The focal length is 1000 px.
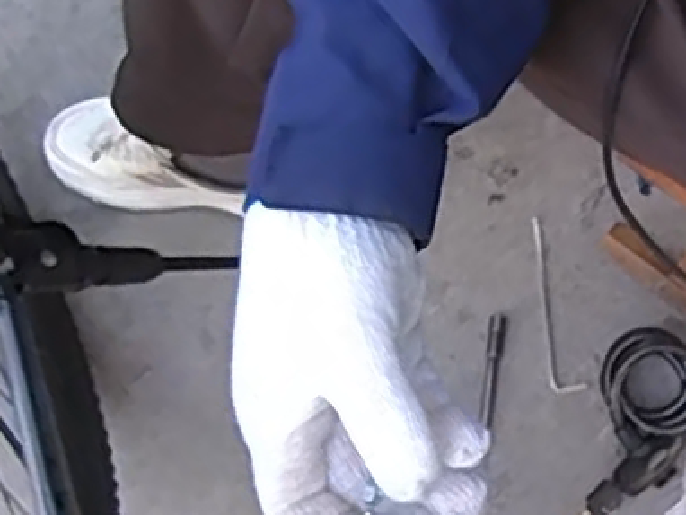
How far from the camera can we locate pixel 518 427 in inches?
34.49

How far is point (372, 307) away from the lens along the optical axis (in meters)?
0.39

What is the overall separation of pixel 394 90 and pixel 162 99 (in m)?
0.37

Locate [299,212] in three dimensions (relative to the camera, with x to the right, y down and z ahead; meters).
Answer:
(-0.016, -0.018, 0.397)

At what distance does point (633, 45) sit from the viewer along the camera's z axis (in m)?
0.50

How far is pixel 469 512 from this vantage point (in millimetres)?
400

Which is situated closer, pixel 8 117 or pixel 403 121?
pixel 403 121

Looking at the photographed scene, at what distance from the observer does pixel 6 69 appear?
41.70 inches

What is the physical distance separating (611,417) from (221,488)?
34.7 centimetres

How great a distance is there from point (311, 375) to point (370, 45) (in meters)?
0.14

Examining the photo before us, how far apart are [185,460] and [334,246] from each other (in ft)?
1.92

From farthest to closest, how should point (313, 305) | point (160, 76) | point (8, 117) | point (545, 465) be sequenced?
point (8, 117), point (545, 465), point (160, 76), point (313, 305)

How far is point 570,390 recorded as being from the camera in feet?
2.87

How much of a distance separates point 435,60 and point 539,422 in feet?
1.76

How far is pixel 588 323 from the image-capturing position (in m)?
0.88

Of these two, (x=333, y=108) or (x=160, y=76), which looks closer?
(x=333, y=108)

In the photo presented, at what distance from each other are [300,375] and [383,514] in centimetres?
6.8

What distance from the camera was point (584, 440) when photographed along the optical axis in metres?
0.87

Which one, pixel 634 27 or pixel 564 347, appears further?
pixel 564 347

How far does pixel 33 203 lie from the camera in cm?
102.2

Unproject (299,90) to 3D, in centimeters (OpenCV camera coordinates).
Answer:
(-1.7, -6.8, 40.9)

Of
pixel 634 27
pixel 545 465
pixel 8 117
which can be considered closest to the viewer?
pixel 634 27

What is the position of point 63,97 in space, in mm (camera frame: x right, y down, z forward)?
(-273, -160, 1036)
